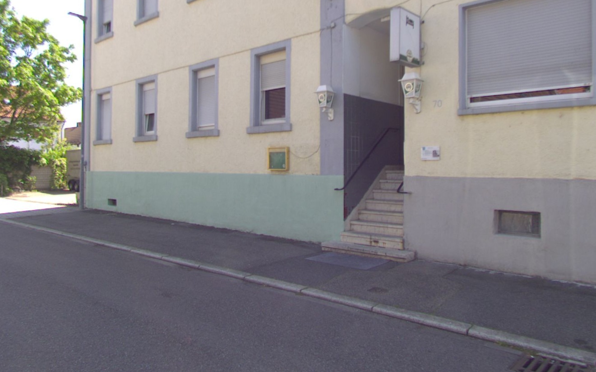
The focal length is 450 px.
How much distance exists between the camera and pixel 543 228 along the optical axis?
618 cm

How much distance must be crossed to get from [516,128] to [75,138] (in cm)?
5368

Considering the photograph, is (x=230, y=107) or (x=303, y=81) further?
(x=230, y=107)

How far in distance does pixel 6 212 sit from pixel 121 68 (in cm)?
644

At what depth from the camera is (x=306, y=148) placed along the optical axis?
8.62m

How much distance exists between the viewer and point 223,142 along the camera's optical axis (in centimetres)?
1023

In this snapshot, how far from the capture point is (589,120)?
570 centimetres

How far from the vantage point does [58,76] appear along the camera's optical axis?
86.8 feet

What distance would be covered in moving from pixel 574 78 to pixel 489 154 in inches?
54.3

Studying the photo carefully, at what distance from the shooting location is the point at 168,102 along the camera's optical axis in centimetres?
1169

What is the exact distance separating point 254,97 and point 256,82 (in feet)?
1.01

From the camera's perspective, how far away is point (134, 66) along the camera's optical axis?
42.2 feet

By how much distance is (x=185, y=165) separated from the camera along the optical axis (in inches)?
442

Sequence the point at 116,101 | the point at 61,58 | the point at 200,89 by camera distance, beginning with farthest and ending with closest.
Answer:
the point at 61,58 → the point at 116,101 → the point at 200,89

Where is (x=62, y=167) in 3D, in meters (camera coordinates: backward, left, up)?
(-25.92, 13.95, 1.03)

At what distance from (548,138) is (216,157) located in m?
6.79

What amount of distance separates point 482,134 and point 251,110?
4.81 metres

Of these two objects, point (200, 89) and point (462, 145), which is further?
point (200, 89)

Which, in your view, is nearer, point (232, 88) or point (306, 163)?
point (306, 163)

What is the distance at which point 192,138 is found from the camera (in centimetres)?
1104

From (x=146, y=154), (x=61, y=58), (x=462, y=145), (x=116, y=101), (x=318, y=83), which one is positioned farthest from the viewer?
(x=61, y=58)

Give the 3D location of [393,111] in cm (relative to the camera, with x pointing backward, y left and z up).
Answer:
(-1102, -231, 177)

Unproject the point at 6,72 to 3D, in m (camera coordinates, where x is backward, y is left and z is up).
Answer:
(-23.95, 16.23, 6.13)
